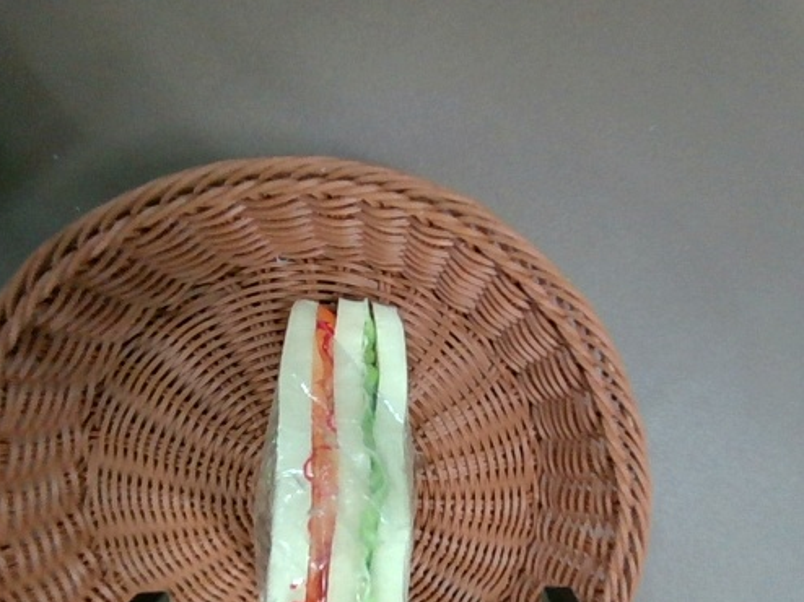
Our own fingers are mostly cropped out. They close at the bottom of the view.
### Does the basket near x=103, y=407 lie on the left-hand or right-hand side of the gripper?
left

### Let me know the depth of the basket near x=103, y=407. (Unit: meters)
0.281

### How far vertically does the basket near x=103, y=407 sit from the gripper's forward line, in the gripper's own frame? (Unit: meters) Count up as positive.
0.028

